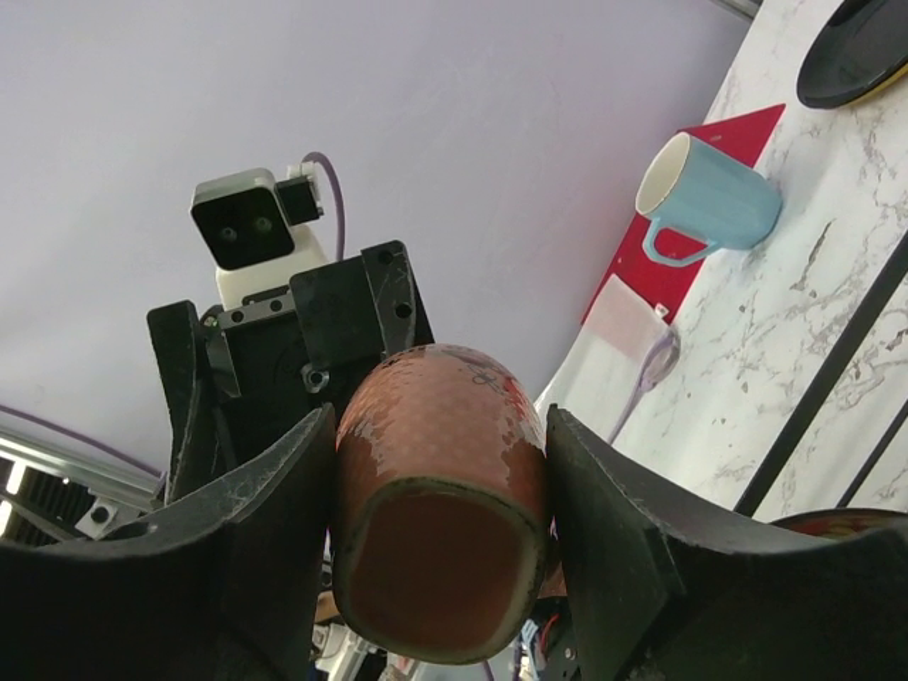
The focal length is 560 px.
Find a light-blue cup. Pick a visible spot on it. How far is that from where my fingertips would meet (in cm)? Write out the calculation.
Where the fingertips would meet: pixel (444, 419), depth: about 14.9 cm
Light-blue cup: pixel (701, 195), depth: about 48.7 cm
Ahead = object depth - fingertip depth = 48.7 - 14.9 = 33.8 cm
Right of the fingertips: about 22.3 cm
Down from the fingertips: about -15.0 cm
Total distance = sqrt(ahead^2 + right^2 + down^2) = sqrt(33.8^2 + 22.3^2 + (-15.0)^2) = 43.2 cm
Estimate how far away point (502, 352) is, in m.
0.871
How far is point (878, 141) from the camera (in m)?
0.429
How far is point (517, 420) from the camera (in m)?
0.140
